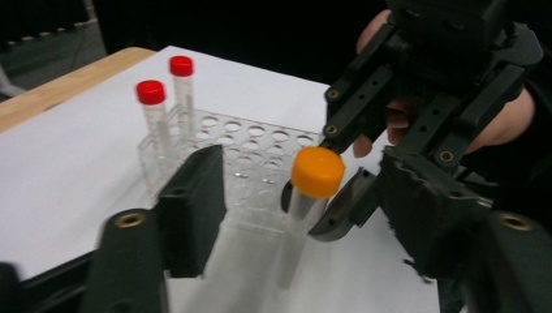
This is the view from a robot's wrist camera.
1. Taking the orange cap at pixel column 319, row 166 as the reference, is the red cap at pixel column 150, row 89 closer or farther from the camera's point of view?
farther
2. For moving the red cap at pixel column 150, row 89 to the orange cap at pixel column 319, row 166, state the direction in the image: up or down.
down
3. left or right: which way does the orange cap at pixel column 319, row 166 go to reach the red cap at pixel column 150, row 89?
left
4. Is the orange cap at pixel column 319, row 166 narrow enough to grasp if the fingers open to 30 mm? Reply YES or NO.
YES
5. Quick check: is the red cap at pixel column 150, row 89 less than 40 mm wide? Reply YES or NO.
YES
